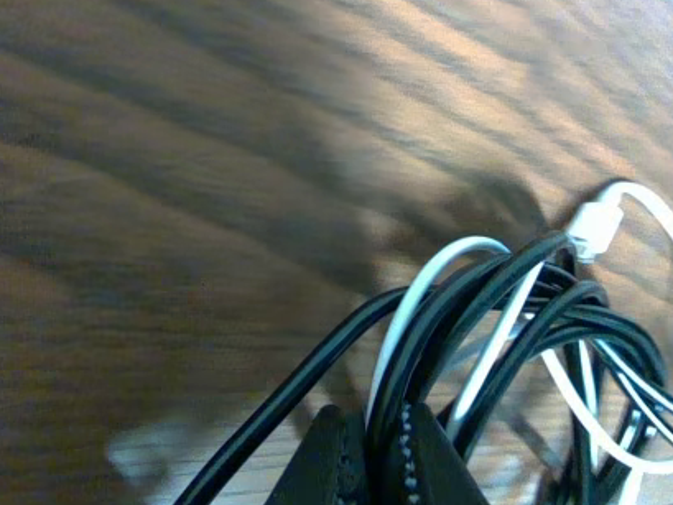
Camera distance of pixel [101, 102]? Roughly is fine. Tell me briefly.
8 centimetres or so.
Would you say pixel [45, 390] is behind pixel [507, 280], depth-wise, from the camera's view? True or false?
False.
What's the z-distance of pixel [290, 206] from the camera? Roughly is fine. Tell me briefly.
Estimated at 10 centimetres.
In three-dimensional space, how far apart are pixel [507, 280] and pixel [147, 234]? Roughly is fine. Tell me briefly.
Estimated: 7 centimetres.
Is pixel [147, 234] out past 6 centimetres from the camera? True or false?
True.
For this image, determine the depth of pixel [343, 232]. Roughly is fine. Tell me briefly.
I'd estimate 11 centimetres.
